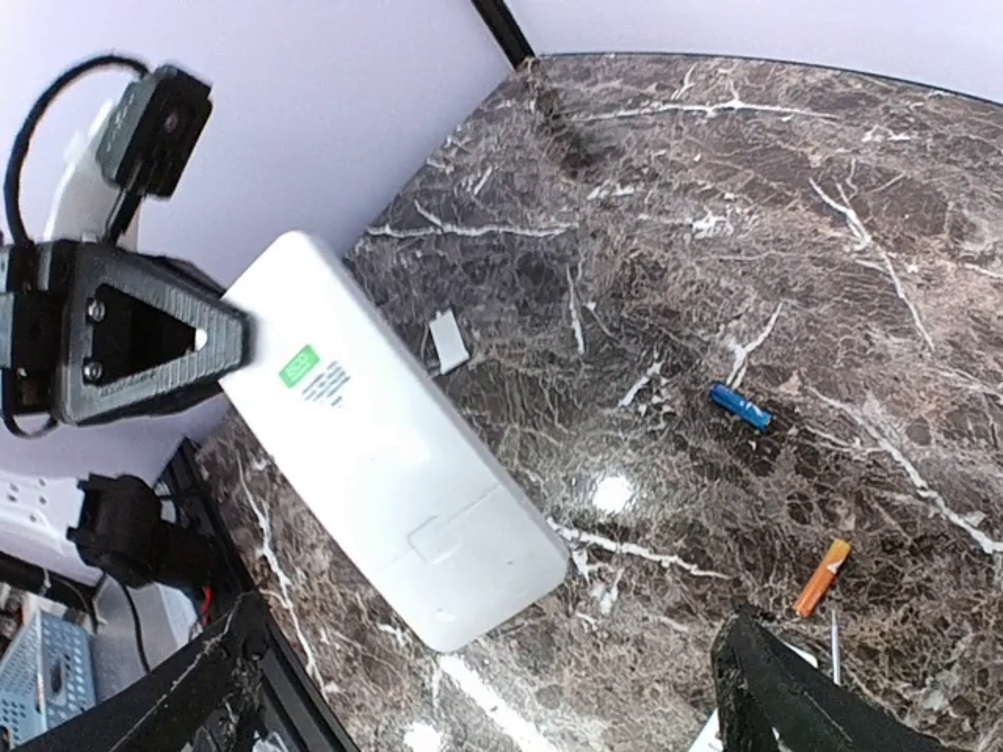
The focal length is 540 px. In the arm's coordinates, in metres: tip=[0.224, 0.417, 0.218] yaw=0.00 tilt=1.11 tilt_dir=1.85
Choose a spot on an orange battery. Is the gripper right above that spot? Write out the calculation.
Orange battery: pixel (820, 583)
Where the gripper would land: (677, 667)
Gap right in the picture ≈ 0.081 m
Gap up in the picture ≈ 0.029 m
Picture right, in the arm's axes = (cos(yaw), sin(yaw)) = (cos(0.00), sin(0.00)) = (1.000, 0.000)
Picture up, in the arm's axes = (-sin(yaw), cos(yaw)) = (0.000, 1.000)
Move = gap right · picture right + gap up · picture up = 0.081 · (1.000, 0.000) + 0.029 · (0.000, 1.000) = (0.081, 0.029) m
Goal = tip + move = (0.224, 0.417) + (0.081, 0.029) = (0.305, 0.446) m
Distance to move = √(0.081² + 0.029²) = 0.086 m
Lined up (within 0.02 m)? 0.086 ≥ 0.02, so no
